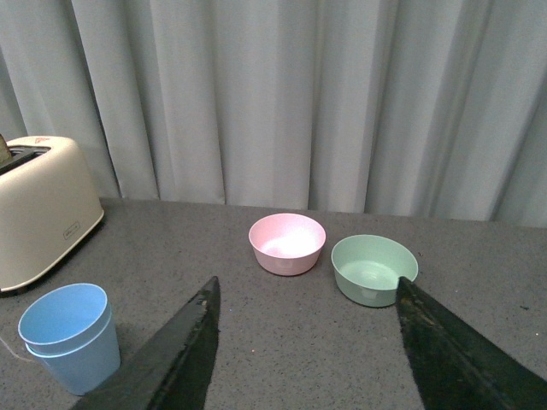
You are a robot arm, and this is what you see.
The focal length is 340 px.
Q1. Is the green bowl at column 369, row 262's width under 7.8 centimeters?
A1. Nope.

